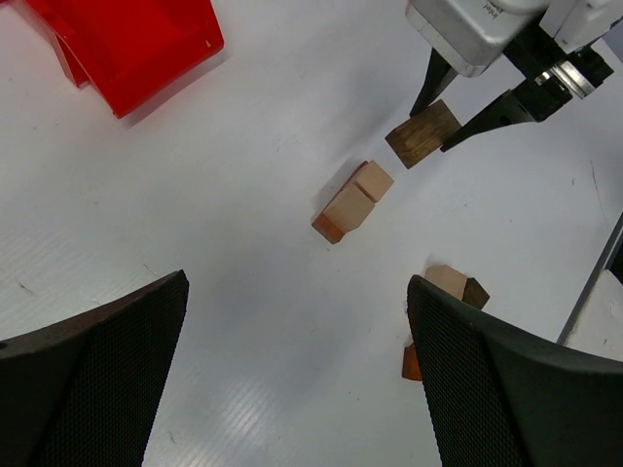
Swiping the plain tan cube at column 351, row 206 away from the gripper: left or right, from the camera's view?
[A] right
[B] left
[A] right
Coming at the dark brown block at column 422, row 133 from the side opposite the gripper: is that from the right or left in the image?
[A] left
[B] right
[B] right
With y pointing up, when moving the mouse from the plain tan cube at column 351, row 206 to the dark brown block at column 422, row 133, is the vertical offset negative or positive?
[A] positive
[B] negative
[A] positive
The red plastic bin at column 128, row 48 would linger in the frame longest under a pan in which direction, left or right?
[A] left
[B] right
[A] left
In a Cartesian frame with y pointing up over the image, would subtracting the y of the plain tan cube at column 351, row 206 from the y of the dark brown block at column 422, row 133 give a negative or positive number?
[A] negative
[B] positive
[B] positive
